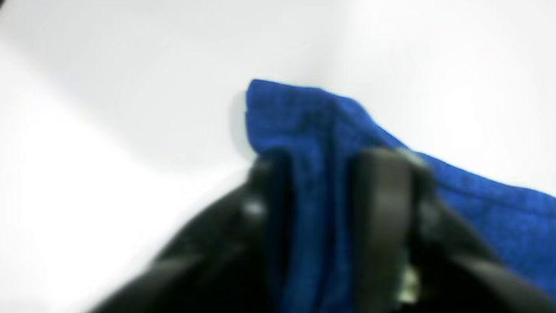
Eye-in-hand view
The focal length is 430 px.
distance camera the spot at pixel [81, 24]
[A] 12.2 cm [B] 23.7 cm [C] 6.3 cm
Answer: A
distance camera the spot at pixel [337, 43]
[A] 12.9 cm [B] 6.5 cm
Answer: A
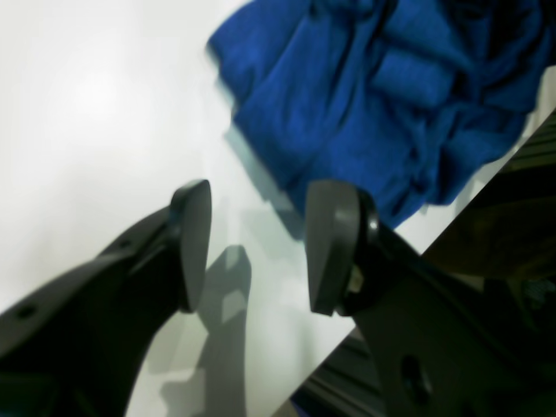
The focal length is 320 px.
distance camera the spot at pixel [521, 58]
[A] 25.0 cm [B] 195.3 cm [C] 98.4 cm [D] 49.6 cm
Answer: A
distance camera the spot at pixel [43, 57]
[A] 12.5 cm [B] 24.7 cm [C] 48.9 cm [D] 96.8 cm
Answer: A
